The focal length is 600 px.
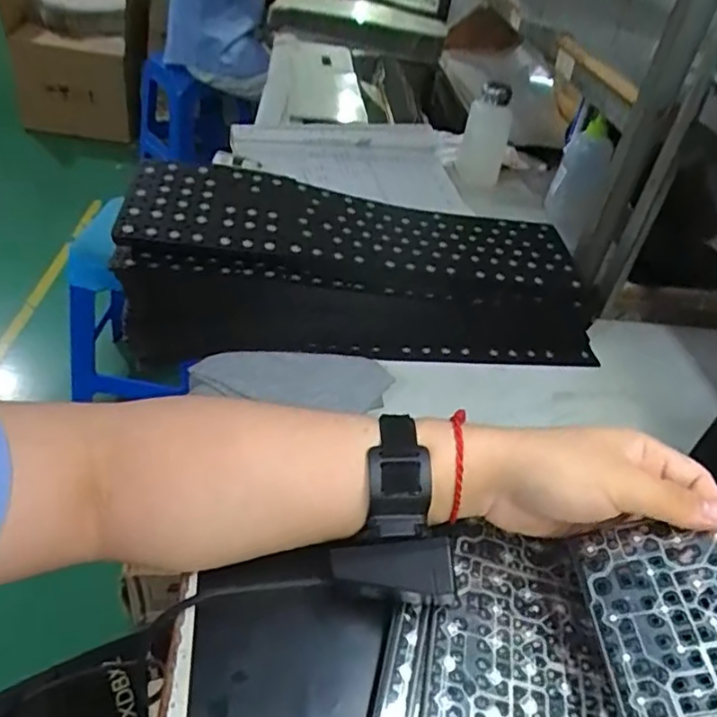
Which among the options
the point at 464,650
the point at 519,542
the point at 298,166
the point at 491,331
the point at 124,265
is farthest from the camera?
the point at 298,166

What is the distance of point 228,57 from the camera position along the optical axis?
218.9cm

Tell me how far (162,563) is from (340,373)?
0.214m

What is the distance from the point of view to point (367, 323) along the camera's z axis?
552 mm

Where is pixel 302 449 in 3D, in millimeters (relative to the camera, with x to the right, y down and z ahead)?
(-32, 53, 345)

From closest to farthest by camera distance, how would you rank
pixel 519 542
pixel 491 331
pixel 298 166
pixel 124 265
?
pixel 519 542
pixel 124 265
pixel 491 331
pixel 298 166

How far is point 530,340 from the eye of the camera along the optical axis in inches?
23.12

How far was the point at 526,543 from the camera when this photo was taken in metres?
0.386

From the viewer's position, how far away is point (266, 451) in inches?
13.51

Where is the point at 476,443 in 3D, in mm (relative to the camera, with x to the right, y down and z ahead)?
(70, 50, 352)

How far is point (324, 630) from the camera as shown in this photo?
13.65 inches

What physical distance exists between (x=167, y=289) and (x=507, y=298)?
1.047 ft

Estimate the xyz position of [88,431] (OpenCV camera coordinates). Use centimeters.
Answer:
(-15.1, 4.1, 33.4)

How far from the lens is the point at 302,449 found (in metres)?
0.345

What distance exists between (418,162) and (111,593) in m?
0.724

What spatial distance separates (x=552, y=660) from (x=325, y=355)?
0.285m

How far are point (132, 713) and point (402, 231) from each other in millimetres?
508

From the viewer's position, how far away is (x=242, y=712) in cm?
30.9

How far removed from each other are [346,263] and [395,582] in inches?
12.17

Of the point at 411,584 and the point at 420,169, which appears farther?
the point at 420,169

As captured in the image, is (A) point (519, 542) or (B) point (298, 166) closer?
(A) point (519, 542)

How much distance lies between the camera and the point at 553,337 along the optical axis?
1.933 feet

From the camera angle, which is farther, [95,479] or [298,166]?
[298,166]
